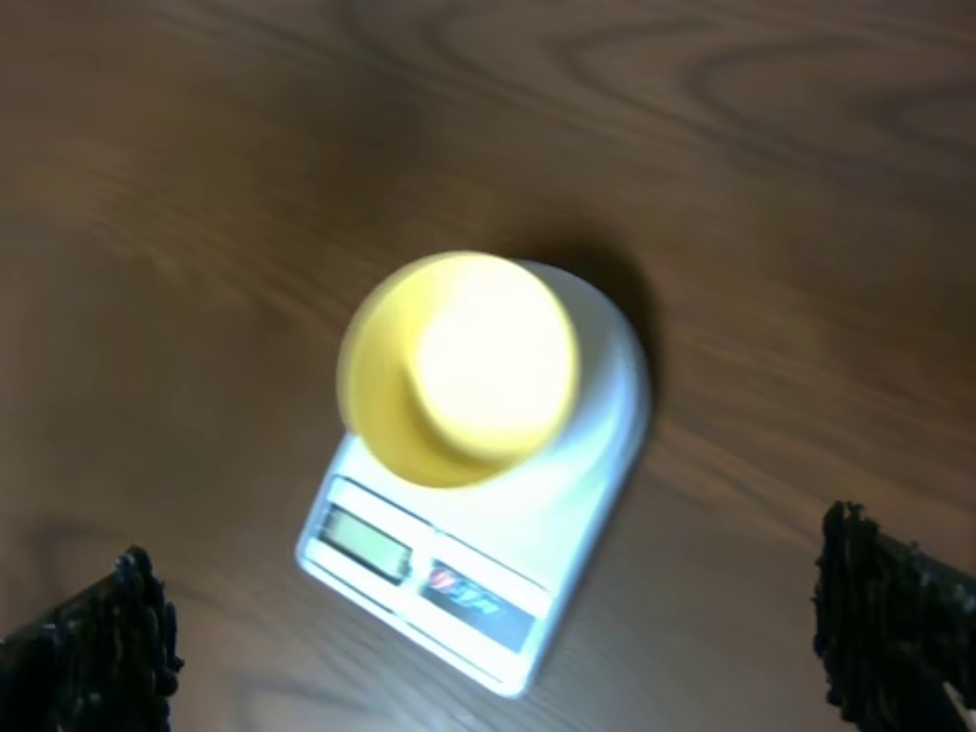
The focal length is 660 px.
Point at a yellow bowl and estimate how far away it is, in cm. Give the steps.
Pixel: (458, 358)
Edges: (383, 283), (532, 452)
Apparent span = √((532 - 383)² + (452 - 283)²) = 225 px
Actual span ≈ 11.6 cm
Distance from the camera = focal length · actual span / apparent span = 660 · 11.6 / 225 = 34.0 cm
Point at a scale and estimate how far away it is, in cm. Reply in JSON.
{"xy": [458, 560], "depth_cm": 36.0}
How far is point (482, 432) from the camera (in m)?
0.352
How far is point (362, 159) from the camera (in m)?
0.478
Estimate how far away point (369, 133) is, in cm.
48.2
